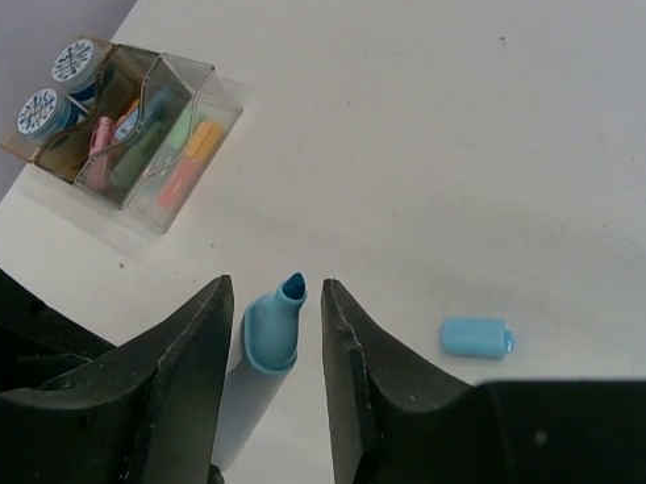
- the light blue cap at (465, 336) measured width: 2.4 centimeters
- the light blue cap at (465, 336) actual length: 4.5 centimeters
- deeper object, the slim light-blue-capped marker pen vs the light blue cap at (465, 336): The light blue cap
